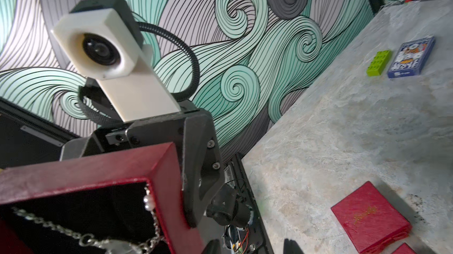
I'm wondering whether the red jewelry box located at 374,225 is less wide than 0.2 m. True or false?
True
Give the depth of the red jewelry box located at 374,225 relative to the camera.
0.287 m
